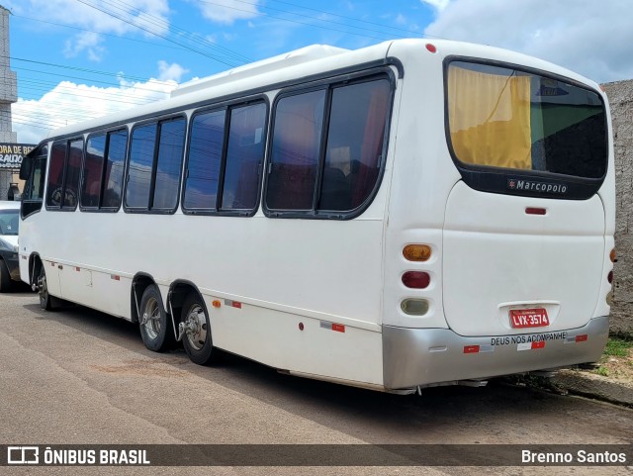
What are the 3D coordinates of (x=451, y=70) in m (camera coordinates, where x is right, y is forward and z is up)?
(1.03, 5.48, 1.27)

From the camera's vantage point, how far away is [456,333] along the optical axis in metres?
5.35

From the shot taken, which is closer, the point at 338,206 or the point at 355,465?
the point at 355,465

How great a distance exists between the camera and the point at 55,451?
5.14m

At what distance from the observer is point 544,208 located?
585 cm

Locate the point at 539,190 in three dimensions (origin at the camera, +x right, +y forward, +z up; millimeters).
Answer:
(1809, 5828, 385)

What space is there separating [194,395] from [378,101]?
3.18 m

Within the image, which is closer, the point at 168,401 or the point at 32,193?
the point at 168,401

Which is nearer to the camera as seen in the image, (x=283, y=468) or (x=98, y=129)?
(x=283, y=468)

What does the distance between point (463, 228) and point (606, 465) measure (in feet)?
6.34

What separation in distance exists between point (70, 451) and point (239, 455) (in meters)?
1.22

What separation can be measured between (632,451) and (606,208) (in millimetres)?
2172

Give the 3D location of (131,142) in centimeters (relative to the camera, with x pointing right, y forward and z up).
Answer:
(-240, 930, 124)

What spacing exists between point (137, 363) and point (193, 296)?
1013 millimetres

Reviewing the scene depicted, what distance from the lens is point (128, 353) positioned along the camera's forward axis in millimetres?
8672

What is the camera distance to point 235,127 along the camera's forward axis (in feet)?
23.7

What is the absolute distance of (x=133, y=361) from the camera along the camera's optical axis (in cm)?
818

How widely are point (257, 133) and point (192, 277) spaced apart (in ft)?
6.02

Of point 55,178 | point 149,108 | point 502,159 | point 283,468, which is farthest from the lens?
point 55,178

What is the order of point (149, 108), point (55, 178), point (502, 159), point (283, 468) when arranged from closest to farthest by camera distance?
point (283, 468) < point (502, 159) < point (149, 108) < point (55, 178)

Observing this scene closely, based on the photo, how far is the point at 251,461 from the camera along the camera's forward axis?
16.3 ft

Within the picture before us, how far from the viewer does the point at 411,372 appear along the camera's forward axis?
521 centimetres

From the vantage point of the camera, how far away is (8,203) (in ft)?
56.0
